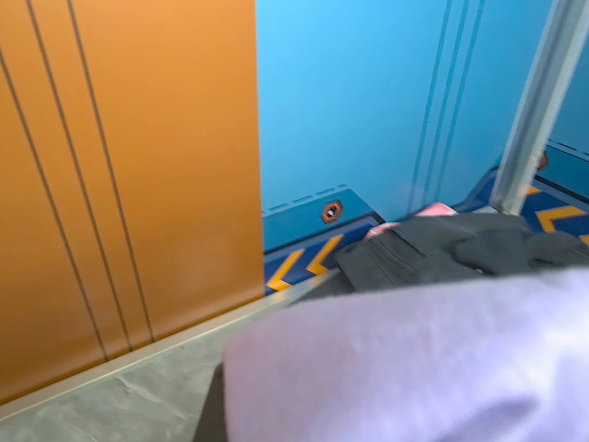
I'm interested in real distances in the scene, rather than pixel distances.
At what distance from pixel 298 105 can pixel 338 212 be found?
0.219 metres

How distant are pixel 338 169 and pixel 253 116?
0.629 feet

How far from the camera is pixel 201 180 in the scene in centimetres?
49.9

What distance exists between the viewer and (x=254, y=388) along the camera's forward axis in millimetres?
79

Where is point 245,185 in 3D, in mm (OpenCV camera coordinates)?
(-75, -49, 543)

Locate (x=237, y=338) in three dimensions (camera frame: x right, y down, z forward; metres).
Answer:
(-0.014, 0.025, 0.089)

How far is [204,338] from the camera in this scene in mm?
596

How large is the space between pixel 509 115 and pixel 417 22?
0.354 meters

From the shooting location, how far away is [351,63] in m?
0.529

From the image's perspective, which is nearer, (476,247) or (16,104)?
(16,104)

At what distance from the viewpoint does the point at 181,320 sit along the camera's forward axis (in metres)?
0.618

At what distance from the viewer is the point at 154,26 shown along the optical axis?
0.367m

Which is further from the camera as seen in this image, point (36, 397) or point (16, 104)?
point (36, 397)

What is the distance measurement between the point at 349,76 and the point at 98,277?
443mm

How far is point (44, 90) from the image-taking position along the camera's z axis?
0.343m

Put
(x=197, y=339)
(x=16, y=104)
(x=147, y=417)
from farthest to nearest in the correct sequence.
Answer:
(x=197, y=339), (x=147, y=417), (x=16, y=104)

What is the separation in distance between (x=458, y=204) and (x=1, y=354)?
0.864m

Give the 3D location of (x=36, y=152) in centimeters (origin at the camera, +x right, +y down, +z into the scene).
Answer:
(-28.4, -6.9, 37.0)

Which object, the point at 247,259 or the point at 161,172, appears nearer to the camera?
the point at 161,172

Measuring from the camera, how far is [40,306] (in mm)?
470

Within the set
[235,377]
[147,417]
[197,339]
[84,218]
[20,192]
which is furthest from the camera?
[197,339]

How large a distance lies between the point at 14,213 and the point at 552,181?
3.111ft

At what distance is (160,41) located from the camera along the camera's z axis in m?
0.378
